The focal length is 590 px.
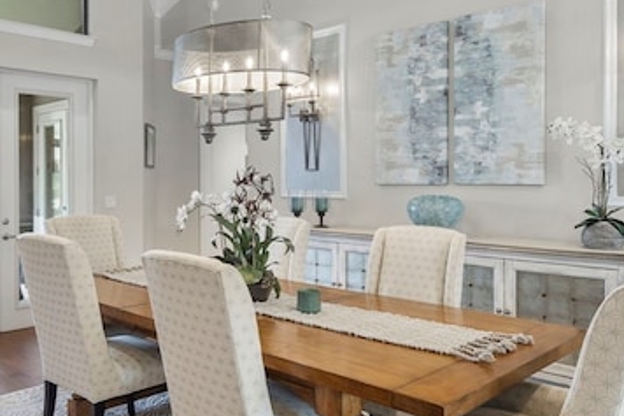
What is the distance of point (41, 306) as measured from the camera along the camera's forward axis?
2.59 metres

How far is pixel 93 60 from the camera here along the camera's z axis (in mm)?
5378

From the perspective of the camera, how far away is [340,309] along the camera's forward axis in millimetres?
2632

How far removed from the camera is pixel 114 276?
10.9 ft

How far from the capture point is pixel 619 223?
138 inches

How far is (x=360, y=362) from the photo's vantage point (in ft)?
6.24

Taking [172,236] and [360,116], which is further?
[172,236]

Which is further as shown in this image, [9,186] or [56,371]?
[9,186]

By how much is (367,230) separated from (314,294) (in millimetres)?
2084

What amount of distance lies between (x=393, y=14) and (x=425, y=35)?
1.23 ft

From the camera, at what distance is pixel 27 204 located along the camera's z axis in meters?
5.00

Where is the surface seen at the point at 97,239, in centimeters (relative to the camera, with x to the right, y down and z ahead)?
(-140, 21, 372)

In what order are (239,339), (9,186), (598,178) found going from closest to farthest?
(239,339), (598,178), (9,186)

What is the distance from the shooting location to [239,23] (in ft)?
8.87

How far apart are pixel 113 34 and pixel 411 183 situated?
10.4 feet

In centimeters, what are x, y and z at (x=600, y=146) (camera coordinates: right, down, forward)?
(159, -35, 362)

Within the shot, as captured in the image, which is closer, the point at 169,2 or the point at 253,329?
the point at 253,329

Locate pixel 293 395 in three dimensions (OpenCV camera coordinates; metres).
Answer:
(-0.08, 0.70, 2.26)

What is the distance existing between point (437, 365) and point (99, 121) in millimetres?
4475

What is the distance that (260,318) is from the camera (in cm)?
246

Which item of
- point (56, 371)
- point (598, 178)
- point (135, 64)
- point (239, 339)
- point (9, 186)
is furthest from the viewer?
point (135, 64)

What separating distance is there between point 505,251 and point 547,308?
38cm

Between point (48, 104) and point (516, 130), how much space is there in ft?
12.7
